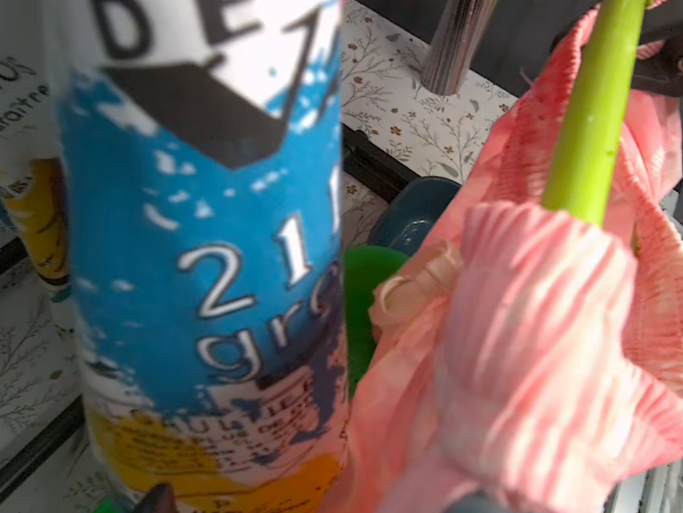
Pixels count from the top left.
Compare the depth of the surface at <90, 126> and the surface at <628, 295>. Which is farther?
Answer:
surface at <628, 295>
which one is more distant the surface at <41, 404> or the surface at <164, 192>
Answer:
surface at <41, 404>
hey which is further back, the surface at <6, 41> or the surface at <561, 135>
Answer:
surface at <6, 41>
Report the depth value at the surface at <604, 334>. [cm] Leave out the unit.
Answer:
8.6
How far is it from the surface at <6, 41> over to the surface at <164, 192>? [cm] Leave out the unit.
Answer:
10.9
